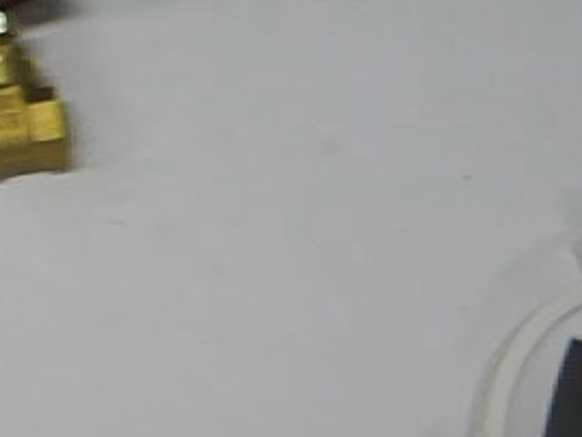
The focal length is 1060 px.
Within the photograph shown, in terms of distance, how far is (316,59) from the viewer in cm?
38.2

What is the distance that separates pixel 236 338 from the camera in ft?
1.135

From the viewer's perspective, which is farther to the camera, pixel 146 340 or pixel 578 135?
pixel 578 135

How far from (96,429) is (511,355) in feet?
0.439

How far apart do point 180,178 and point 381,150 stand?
70mm

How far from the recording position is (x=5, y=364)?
0.335m

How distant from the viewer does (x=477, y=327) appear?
355mm

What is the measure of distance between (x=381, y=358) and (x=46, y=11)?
171 millimetres

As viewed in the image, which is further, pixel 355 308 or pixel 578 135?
pixel 578 135

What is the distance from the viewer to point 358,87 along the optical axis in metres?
0.380

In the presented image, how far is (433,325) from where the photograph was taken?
1.160 ft

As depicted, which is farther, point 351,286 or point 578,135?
point 578,135

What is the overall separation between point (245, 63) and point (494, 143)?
0.298 feet

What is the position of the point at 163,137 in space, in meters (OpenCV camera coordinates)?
(-0.044, -0.028, 0.366)

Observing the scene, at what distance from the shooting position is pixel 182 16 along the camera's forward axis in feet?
1.254

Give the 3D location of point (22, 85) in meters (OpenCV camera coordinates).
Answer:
(-0.088, -0.044, 0.343)

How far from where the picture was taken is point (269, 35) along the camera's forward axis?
1.257ft

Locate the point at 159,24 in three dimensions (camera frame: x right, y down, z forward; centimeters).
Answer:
(-4.8, -7.0, 38.0)

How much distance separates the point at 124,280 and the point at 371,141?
98 mm

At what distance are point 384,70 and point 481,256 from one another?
2.93 inches

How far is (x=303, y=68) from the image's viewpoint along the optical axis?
380mm
